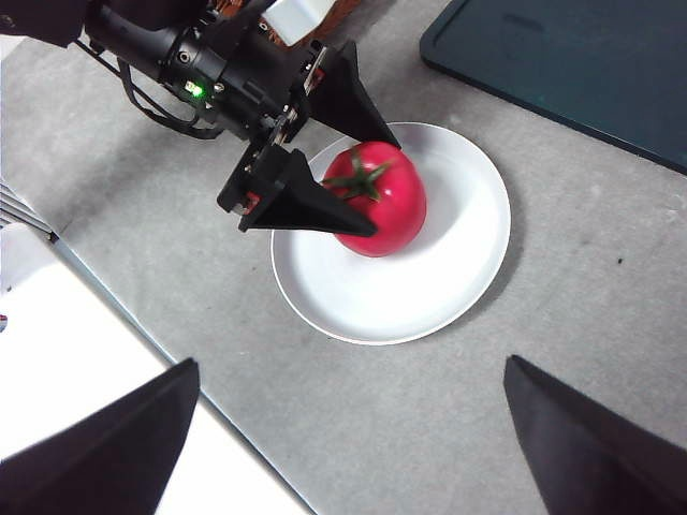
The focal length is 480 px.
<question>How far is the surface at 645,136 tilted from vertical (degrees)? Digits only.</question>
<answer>87</answer>
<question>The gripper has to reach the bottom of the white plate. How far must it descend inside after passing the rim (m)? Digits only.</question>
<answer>0.015</answer>
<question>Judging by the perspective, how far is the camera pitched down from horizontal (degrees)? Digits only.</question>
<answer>60</answer>
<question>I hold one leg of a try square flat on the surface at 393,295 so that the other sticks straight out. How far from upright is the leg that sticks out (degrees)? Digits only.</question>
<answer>0</answer>
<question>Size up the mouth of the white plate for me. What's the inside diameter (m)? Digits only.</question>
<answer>0.175</answer>
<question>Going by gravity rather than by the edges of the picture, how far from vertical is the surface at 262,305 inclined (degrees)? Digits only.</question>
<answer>90</answer>
